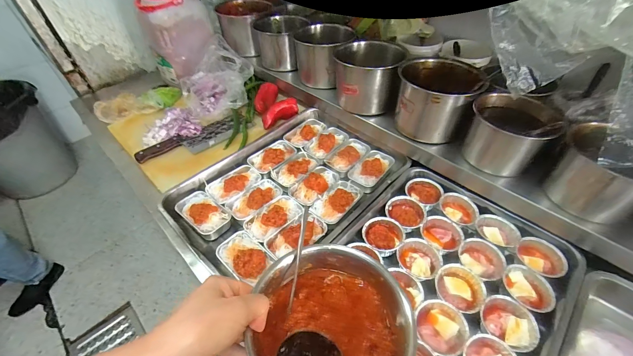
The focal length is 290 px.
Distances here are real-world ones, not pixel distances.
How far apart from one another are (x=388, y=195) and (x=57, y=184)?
6.531 feet

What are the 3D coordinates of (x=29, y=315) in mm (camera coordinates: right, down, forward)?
(-1218, 584, 1212)

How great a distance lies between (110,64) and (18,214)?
44.81 inches

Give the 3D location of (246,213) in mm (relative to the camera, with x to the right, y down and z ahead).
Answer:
(-145, 74, 593)

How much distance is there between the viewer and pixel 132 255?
137.8 cm

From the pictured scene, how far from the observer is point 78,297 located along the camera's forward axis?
127.1 cm

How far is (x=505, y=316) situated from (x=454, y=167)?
0.997 ft

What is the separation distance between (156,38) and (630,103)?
105.8 centimetres

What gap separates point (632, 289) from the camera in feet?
1.435

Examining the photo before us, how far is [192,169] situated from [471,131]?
63.4 centimetres

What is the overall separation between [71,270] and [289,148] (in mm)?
1315

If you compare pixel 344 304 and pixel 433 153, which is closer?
pixel 344 304

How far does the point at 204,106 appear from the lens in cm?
86.4

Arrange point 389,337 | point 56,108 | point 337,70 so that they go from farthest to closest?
1. point 56,108
2. point 337,70
3. point 389,337

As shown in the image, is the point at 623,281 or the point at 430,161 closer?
the point at 623,281

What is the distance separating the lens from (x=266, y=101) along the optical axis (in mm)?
846

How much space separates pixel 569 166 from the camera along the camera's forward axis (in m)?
0.490

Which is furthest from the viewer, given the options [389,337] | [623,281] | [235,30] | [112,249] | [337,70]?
[112,249]

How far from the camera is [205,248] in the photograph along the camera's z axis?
0.560m

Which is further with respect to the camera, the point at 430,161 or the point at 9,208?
the point at 9,208

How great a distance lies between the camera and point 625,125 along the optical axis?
302mm

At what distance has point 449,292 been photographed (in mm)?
481

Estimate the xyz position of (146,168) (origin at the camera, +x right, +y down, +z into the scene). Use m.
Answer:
(-0.416, -0.023, 0.701)
